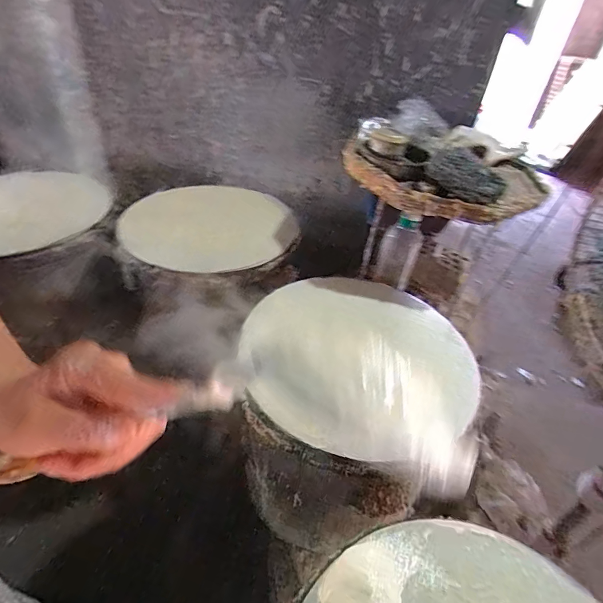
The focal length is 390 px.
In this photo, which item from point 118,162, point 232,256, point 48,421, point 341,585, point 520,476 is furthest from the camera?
point 520,476

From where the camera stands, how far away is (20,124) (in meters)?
1.10

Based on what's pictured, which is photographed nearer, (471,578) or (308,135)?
(471,578)

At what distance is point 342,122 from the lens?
991 mm

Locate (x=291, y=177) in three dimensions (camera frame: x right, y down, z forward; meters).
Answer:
(-0.029, -0.361, 1.145)

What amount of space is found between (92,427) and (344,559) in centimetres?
31.3

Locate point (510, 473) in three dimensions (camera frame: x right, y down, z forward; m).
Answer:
(0.748, 0.617, 1.407)

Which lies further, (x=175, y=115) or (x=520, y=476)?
(x=520, y=476)

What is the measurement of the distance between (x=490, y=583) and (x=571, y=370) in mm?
2314

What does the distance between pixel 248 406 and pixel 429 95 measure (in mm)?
835

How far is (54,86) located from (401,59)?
86.3 cm

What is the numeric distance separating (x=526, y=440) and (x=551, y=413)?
54.3cm

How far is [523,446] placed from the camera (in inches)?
62.59

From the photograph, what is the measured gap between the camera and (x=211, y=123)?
1113 mm

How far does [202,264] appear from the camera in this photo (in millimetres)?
790

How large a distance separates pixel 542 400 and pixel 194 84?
7.022 feet

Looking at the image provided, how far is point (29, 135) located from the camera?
112.3cm

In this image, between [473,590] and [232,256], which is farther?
[232,256]

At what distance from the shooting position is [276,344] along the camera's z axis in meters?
0.79

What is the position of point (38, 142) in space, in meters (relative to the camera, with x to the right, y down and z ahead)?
(-0.755, -0.455, 1.126)

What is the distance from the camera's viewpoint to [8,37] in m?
0.95

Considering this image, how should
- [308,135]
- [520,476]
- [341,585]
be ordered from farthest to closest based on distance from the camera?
1. [520,476]
2. [308,135]
3. [341,585]

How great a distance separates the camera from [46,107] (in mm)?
1042
